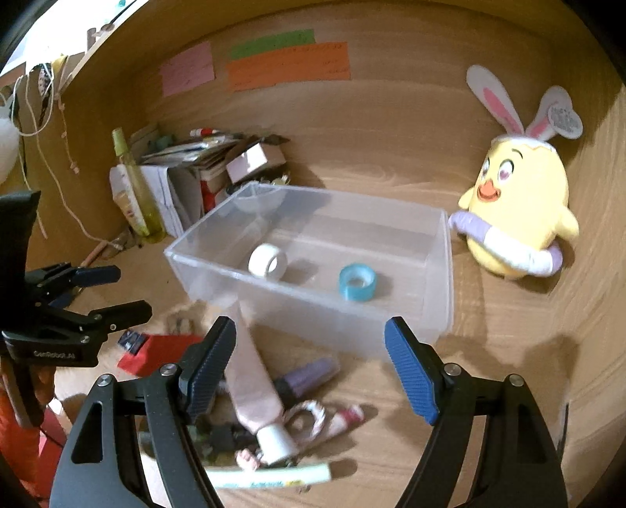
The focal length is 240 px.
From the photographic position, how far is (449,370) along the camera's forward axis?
0.068 meters

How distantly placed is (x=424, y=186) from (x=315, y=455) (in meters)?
0.379

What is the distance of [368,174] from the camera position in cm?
36.5

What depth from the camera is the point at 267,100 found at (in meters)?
0.334

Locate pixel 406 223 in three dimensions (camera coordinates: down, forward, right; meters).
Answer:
(-0.042, 0.265, 0.115)

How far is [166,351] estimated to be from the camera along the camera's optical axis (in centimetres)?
17.9

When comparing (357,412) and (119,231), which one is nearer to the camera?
(357,412)

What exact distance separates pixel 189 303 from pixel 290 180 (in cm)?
27.2

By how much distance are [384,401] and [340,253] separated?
0.627 ft

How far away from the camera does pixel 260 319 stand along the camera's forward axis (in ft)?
0.742

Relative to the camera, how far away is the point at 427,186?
1.118ft

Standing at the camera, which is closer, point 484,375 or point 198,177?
point 484,375

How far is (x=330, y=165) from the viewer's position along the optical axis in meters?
0.379

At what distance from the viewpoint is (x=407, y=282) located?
0.261 meters

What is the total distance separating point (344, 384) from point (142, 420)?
0.641ft

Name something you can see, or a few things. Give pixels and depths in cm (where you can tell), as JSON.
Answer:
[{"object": "blue tape roll", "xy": [357, 281], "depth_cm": 25.3}, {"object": "white tape roll", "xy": [268, 260], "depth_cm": 24.8}, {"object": "yellow bunny plush", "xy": [515, 218]}, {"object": "pink tube", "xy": [254, 387], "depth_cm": 15.3}, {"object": "purple marker", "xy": [307, 376], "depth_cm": 17.0}, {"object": "clear plastic bin", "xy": [438, 297]}]

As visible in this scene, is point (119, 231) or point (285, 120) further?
point (119, 231)

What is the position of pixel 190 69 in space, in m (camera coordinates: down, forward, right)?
(-0.366, 0.315, -0.227)
